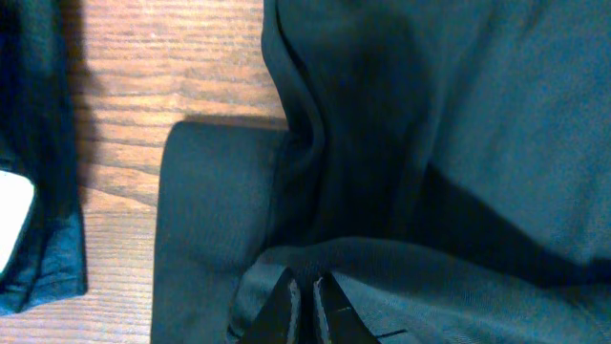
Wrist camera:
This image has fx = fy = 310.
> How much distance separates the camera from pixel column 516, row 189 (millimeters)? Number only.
169
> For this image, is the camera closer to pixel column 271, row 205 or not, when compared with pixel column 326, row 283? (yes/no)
No.
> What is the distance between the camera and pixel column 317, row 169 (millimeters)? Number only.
171
